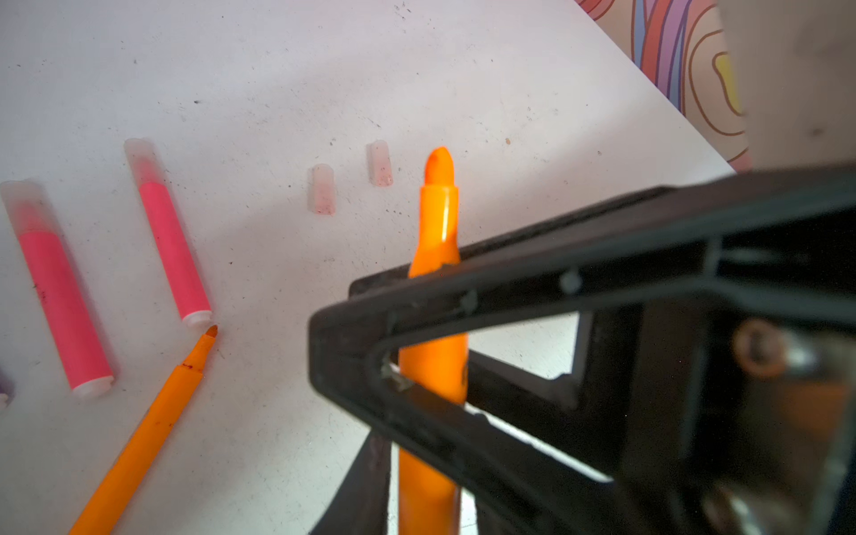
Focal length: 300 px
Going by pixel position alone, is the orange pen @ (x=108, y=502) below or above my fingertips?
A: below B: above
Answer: A
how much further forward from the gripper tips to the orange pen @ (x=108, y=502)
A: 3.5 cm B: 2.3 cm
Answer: B
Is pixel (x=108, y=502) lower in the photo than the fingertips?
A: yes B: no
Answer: A
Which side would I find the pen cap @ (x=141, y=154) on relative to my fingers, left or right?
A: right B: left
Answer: B
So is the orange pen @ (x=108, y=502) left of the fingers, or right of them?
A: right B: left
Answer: B
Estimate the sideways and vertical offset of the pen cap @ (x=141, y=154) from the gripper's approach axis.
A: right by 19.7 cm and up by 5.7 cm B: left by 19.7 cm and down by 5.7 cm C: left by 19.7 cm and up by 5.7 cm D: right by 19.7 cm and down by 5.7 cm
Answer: C
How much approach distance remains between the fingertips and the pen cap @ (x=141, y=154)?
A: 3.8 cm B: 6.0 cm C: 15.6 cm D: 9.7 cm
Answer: C
